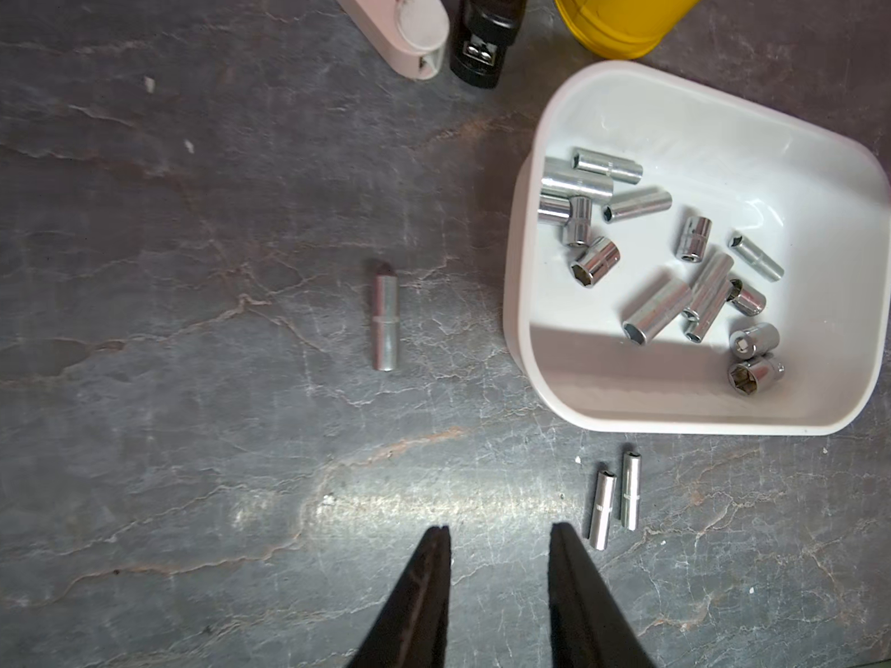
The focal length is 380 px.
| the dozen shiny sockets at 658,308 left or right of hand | right |
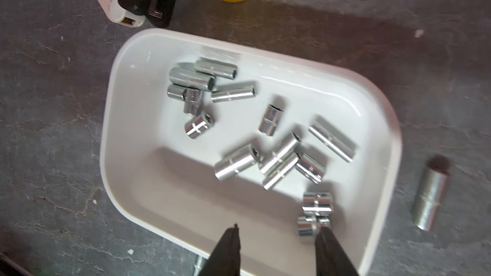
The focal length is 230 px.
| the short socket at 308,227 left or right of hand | right |
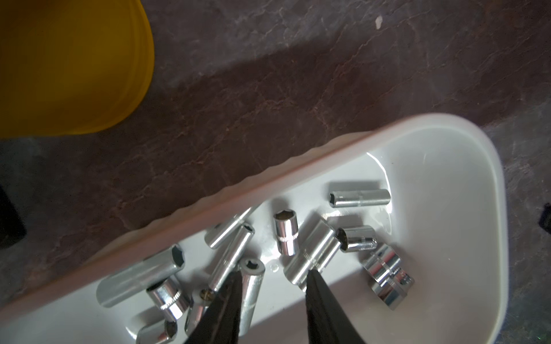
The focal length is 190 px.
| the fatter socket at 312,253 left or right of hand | right |
